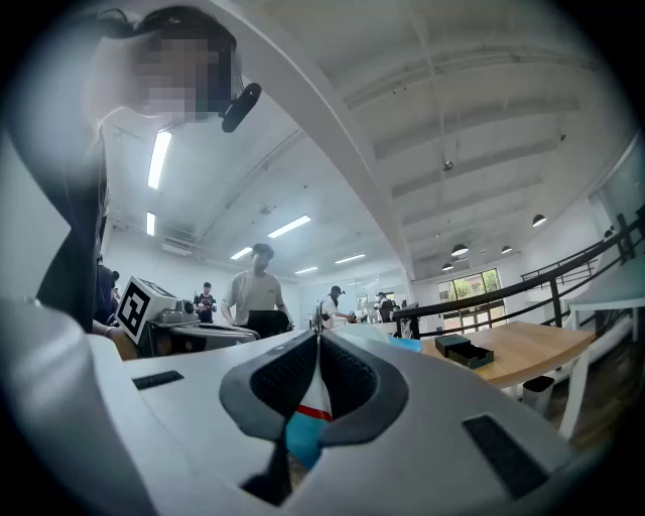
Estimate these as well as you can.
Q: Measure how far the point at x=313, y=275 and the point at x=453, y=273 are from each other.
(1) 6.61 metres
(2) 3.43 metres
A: 1
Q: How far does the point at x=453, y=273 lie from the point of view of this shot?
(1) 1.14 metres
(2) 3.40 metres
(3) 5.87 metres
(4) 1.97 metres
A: 3
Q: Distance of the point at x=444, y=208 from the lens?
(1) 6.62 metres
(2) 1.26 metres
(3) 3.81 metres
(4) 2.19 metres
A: 3
